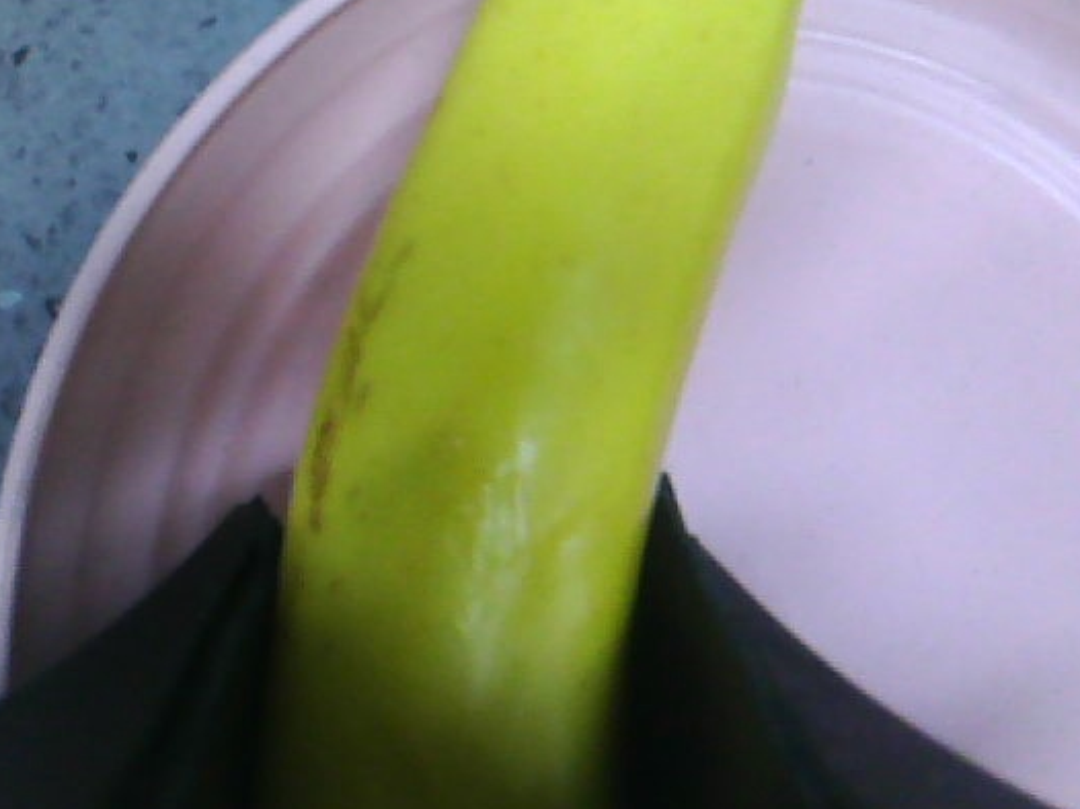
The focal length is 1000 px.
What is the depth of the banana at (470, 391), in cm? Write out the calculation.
Physical span ≈ 3.7 cm
Edges: (333, 360), (665, 437)
Span in the image = √((665 - 333)² + (437 - 360)²) = 341 px
Depth = focal length × physical span / span in the image = 1000 × 3.7 / 341 = 10.9 cm
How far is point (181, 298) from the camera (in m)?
0.124
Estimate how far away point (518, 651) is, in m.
0.099
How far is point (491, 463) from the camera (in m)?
0.101
